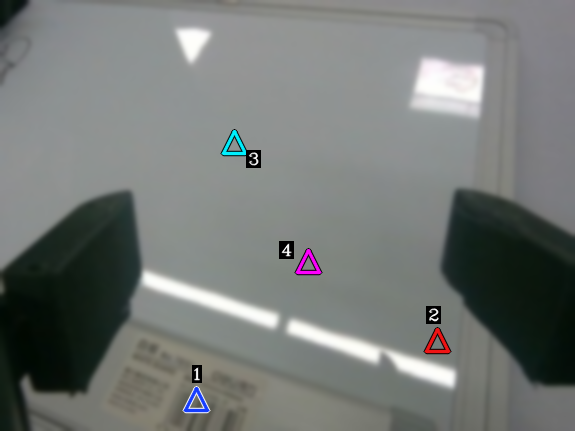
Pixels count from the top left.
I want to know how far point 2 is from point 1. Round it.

4 inches

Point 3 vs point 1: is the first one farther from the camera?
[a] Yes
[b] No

a

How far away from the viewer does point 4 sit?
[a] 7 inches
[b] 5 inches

a

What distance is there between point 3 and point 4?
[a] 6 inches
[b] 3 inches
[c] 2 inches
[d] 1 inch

b

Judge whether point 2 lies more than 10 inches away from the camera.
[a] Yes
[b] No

b

